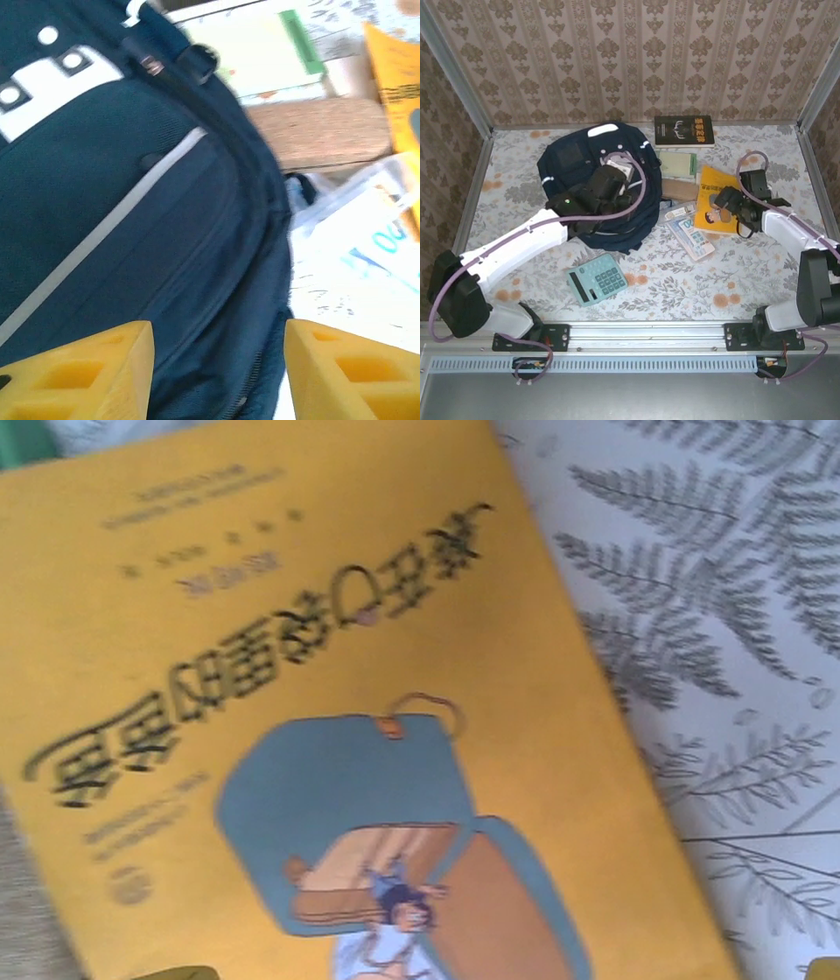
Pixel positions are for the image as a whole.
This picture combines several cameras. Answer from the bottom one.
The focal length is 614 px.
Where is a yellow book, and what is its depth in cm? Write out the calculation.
Location: (315, 667)
Edges: (75, 948), (614, 704)
Apparent size = √((614 - 75)² + (948 - 704)²) = 592 px
Real size ≈ 14.3 cm
Depth = focal length × real size / apparent size = 614 × 14.3 / 592 = 14.8 cm
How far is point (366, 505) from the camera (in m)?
0.16
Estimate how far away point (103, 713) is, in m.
0.15
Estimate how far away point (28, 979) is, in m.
0.15
